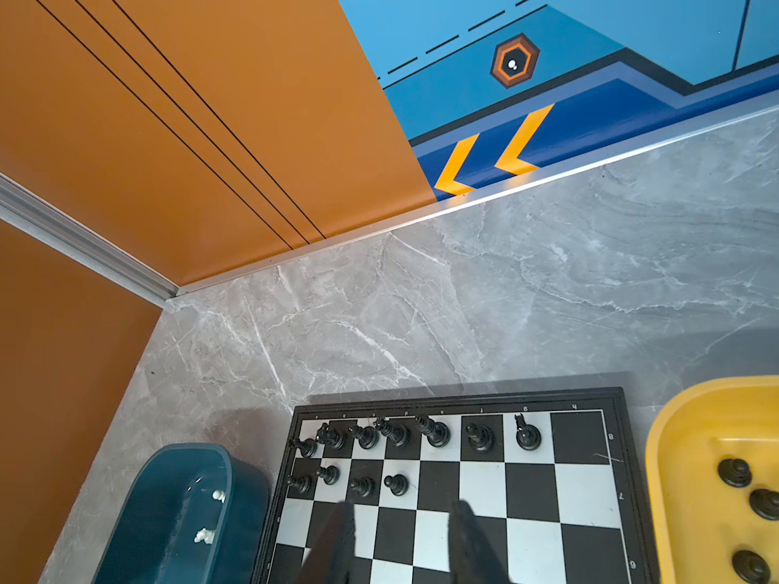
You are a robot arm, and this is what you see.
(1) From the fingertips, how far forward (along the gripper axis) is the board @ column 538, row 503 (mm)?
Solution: 108mm
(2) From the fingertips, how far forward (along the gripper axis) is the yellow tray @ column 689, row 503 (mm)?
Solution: 89mm
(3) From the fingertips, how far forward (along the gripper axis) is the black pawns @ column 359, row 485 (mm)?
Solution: 150mm
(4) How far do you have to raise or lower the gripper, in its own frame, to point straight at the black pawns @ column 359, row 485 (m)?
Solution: down by 0.172m
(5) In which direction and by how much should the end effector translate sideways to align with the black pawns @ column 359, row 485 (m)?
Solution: left by 0.030m
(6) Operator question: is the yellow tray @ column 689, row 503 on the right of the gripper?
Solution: yes
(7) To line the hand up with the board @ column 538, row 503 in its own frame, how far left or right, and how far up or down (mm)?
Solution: right by 100mm and down by 139mm
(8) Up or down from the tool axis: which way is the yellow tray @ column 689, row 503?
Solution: down
